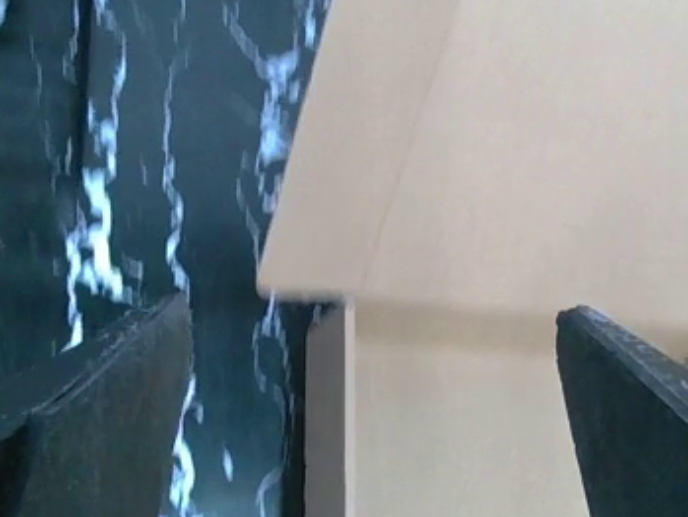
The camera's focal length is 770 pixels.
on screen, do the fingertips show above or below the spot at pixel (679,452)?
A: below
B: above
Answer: B
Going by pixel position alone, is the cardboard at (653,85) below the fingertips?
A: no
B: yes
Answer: A
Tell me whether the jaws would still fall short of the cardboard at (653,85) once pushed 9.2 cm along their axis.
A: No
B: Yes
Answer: B
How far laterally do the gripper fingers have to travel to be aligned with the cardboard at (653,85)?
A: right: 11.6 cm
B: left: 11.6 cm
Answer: A
